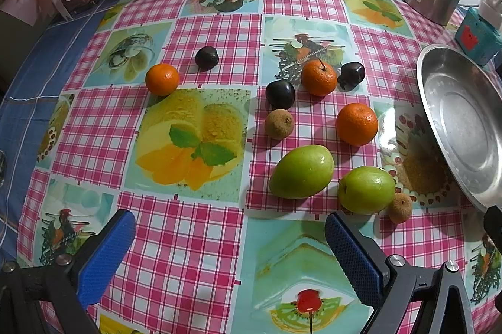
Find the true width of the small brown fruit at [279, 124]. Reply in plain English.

I'd estimate 2.6 cm.

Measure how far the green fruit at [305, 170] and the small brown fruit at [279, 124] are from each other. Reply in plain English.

Roughly 4.8 cm in a straight line.

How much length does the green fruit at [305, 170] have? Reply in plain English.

Around 5.4 cm long.

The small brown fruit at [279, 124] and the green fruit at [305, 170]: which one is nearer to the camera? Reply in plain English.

That would be the green fruit.

